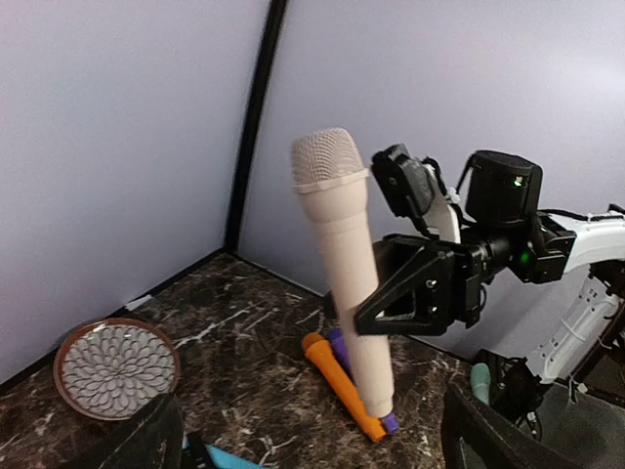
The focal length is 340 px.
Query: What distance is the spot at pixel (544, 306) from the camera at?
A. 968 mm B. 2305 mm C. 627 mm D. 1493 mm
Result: C. 627 mm
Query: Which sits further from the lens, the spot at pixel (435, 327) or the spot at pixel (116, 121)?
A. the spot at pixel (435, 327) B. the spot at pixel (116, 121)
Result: B. the spot at pixel (116, 121)
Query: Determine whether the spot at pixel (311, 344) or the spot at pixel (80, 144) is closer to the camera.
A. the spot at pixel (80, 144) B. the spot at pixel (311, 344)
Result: A. the spot at pixel (80, 144)
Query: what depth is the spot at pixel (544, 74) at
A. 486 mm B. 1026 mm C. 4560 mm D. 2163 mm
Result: A. 486 mm
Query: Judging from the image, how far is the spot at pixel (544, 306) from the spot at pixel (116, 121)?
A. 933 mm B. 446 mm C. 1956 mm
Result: A. 933 mm
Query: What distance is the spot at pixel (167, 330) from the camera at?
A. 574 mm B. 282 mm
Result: A. 574 mm
